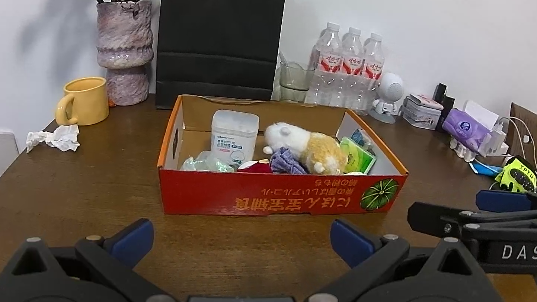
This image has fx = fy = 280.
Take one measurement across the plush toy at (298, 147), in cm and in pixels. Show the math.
Physical size ≈ 12.7 cm
Opposite edges: (265, 138), (346, 162)
Size in pixels = √((346 − 265)² + (162 − 138)²) = 84 px
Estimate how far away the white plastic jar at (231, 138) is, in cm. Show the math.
Physical size ≈ 6.3 cm
Opposite edges: (211, 135), (255, 142)
Size in pixels = √((255 − 211)² + (142 − 135)²) = 45 px
Distance from the camera = focal length × physical size ÷ size in pixels = 280 × 6.3 ÷ 45 = 39.2 cm
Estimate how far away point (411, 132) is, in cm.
67.1
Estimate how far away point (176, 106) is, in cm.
43.6
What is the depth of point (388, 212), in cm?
37.8
